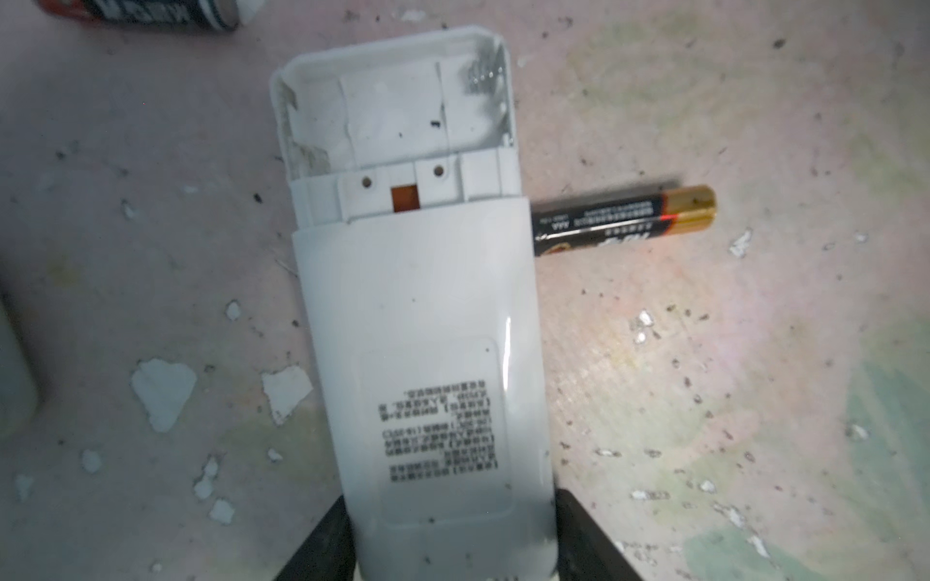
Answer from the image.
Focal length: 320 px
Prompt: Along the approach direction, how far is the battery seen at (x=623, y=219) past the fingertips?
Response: 1.7 cm.

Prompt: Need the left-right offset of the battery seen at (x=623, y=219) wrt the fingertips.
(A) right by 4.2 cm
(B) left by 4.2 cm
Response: A

